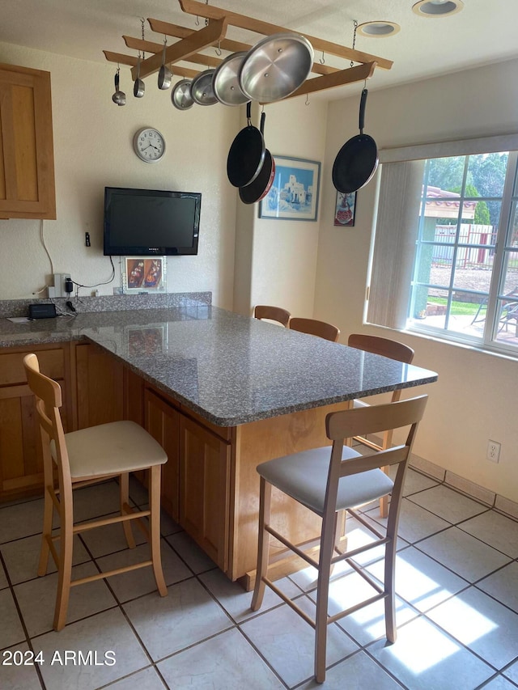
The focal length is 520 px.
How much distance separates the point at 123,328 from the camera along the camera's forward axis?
2.85 meters

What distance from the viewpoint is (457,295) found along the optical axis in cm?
317

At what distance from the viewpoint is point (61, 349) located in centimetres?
268

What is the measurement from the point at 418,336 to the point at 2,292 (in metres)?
2.56

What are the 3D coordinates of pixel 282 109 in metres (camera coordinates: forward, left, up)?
(3.63, -0.16, 1.65)

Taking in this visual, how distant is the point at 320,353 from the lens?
243cm

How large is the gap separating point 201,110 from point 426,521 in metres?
2.94

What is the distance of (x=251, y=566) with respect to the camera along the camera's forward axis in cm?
212

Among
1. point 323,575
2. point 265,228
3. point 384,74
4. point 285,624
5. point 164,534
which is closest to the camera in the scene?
point 323,575

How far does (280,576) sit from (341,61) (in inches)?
106

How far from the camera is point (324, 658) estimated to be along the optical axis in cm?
171

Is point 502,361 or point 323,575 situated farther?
point 502,361

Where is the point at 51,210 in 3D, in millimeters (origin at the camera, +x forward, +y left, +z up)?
(2812, 1128, 730)

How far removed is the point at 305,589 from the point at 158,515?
2.30 ft

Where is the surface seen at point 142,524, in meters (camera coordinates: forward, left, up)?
(2.15, 0.49, -0.75)

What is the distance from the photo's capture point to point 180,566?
7.45 ft

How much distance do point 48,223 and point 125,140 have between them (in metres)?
0.72

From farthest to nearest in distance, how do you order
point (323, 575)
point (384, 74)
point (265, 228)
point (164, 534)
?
point (265, 228) > point (384, 74) > point (164, 534) > point (323, 575)

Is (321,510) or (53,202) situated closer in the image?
(321,510)

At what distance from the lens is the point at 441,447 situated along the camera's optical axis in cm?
323

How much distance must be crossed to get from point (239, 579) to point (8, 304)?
205 centimetres

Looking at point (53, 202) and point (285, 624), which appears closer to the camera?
point (285, 624)

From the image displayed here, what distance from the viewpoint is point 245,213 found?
3742 millimetres
